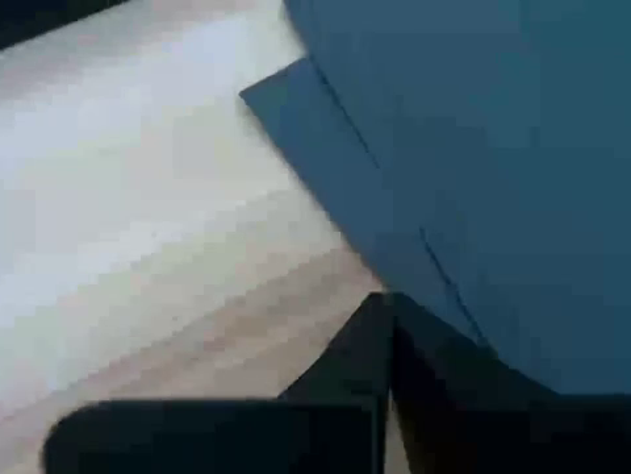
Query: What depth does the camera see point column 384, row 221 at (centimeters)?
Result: 12.7 centimeters
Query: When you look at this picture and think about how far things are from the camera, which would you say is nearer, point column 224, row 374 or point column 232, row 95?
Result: Point column 224, row 374
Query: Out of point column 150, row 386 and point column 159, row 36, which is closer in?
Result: Point column 150, row 386
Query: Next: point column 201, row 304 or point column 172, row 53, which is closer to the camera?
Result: Point column 201, row 304
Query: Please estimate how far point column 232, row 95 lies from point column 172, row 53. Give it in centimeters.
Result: 2.9 centimeters
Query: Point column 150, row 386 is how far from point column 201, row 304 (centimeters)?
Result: 2.4 centimeters
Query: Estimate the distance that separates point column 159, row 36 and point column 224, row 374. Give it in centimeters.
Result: 12.0 centimeters
